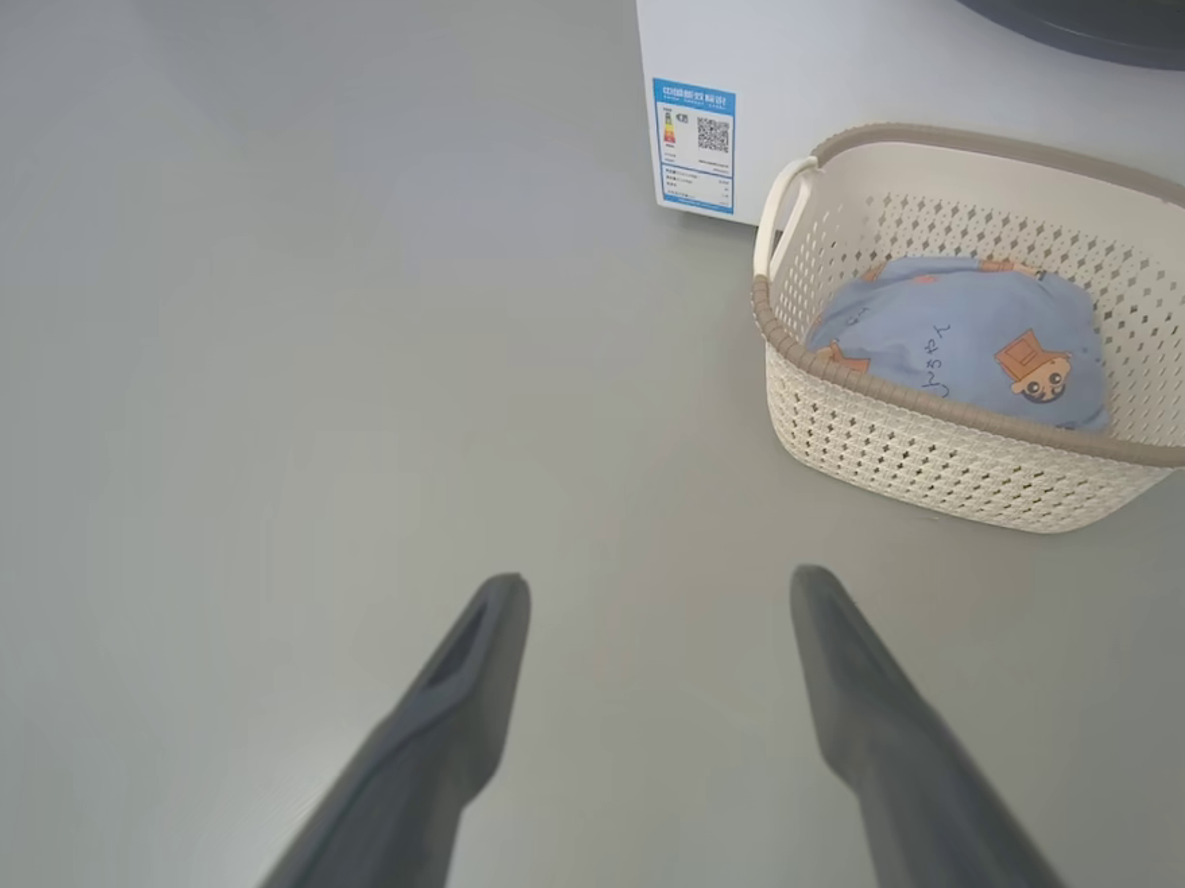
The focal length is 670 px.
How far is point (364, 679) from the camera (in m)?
0.42
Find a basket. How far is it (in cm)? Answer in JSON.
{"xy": [936, 460], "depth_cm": 38.7}
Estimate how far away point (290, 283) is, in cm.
59.4
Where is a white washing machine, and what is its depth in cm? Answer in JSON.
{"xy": [897, 68], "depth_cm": 41.4}
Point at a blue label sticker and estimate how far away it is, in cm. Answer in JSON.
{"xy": [692, 146], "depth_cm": 51.7}
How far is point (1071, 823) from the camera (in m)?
0.36
